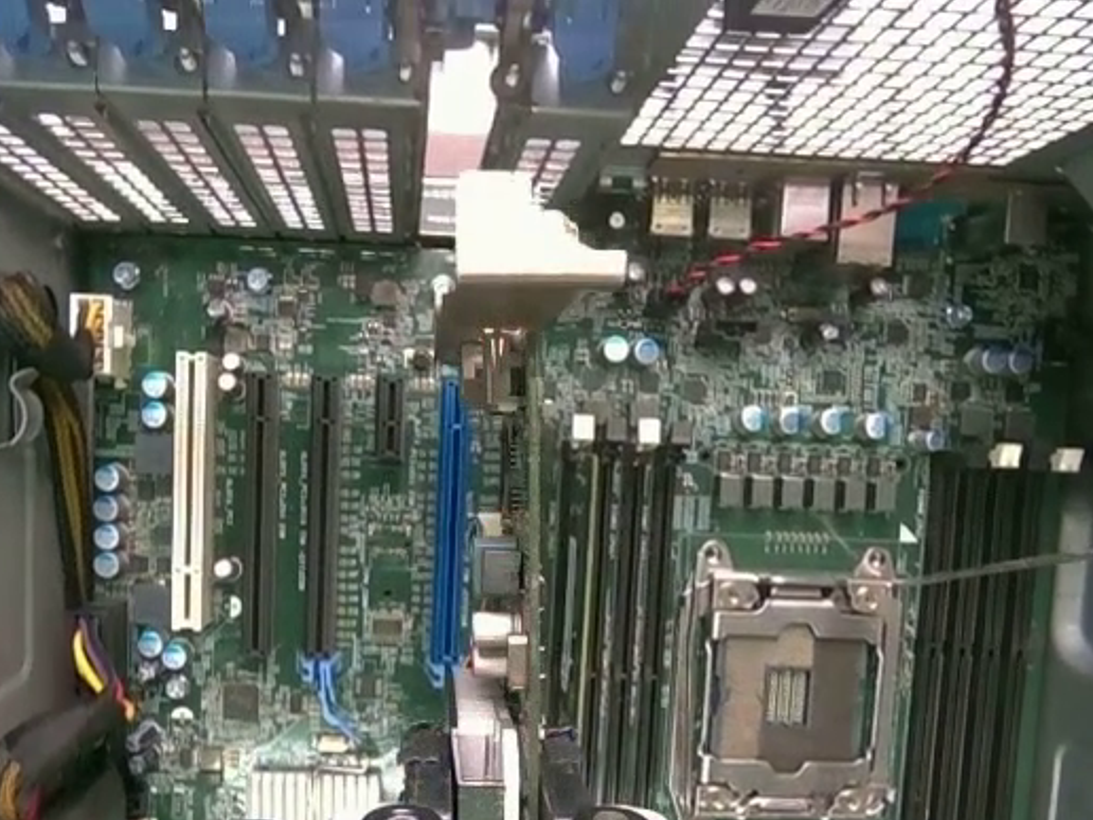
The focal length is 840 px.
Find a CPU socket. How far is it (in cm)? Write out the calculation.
Location: (789, 657)
Endpoints: (676, 687), (894, 698)
Apparent size = √((894 − 676)² + (698 − 687)²) = 218 px
Actual size ≈ 7.6 cm
Depth = focal length × actual size / apparent size = 840 × 7.6 / 218 = 29.3 cm
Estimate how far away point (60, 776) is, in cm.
21.8
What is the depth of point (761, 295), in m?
0.269
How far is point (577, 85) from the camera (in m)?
0.158
